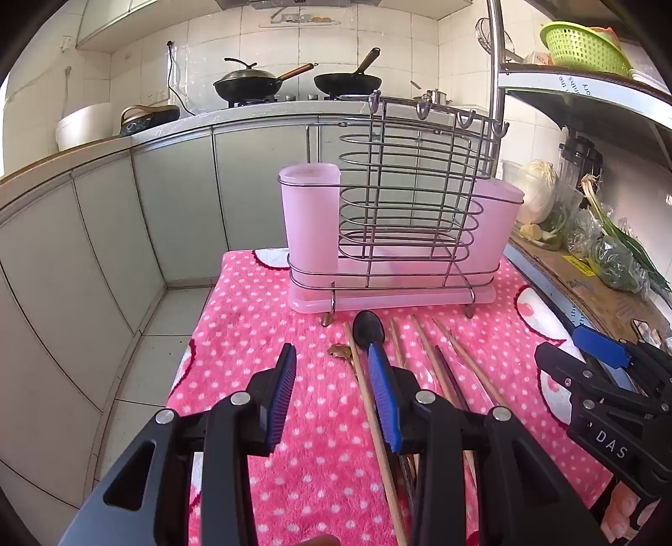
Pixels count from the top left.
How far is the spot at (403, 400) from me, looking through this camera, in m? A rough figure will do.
Approximately 0.08 meters.
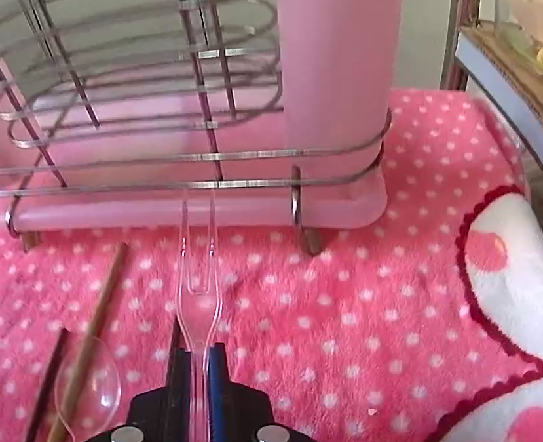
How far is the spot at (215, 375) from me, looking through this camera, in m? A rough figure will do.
Approximately 0.10 meters.
